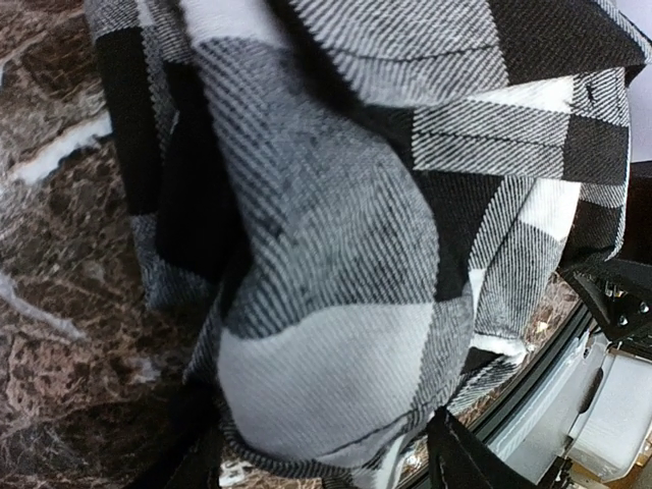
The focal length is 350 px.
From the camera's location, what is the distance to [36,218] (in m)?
0.060

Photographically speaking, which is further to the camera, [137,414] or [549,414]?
[549,414]

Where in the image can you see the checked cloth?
[336,255]

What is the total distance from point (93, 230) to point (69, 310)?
20mm

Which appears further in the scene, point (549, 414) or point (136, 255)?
point (549, 414)

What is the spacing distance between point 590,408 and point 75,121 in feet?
2.924

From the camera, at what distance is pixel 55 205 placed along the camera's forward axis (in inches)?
2.44

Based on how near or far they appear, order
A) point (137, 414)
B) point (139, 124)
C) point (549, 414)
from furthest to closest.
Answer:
point (549, 414), point (137, 414), point (139, 124)

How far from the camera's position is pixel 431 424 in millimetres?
90

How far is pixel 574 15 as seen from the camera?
0.043m

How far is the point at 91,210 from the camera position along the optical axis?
67 mm

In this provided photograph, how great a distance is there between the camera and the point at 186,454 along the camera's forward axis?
68mm

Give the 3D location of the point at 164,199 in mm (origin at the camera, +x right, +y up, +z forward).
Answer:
(-28, 9, 60)

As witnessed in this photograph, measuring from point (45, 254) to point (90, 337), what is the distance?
2.3 centimetres

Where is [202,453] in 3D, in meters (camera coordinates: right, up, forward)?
(-0.029, -0.053, 0.076)

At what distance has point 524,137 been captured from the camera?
6.5cm

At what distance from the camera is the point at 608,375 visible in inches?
21.75
